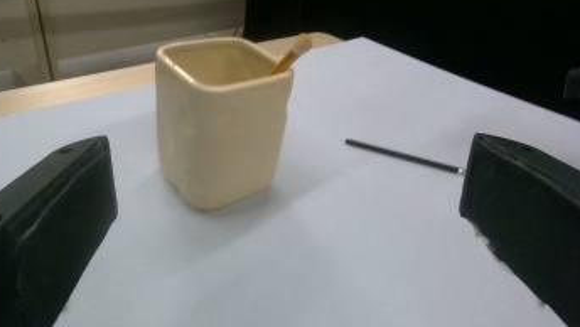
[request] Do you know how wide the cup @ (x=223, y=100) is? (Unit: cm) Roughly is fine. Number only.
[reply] 10
